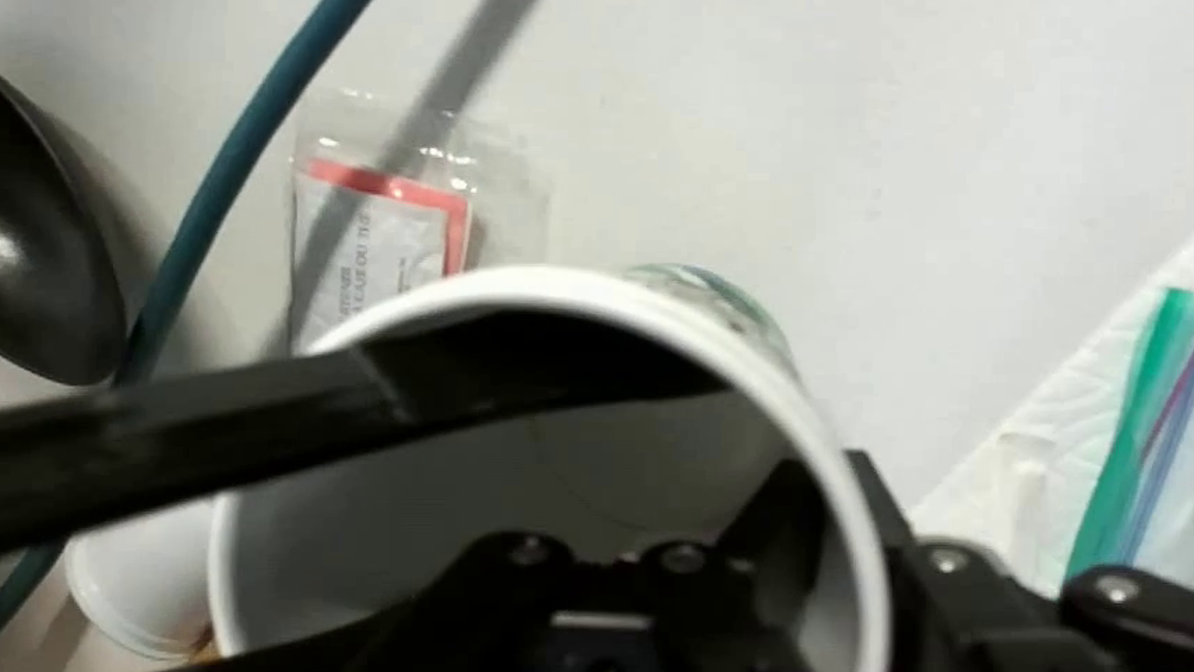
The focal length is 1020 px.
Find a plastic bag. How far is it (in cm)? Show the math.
Location: (418, 196)
Edge pixels: (291, 220), (545, 231)
Span in pixels = √((545 − 291)² + (231 − 220)²) = 254 px
Real span ≈ 6.9 cm
Distance from the camera = focal length × real span ÷ span in pixels = 1020 × 6.9 ÷ 254 = 27.7 cm
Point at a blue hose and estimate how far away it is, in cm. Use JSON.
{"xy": [274, 102], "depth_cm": 23.6}
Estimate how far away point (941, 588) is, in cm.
12.1
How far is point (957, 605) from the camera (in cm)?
11.7
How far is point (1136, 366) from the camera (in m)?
0.26
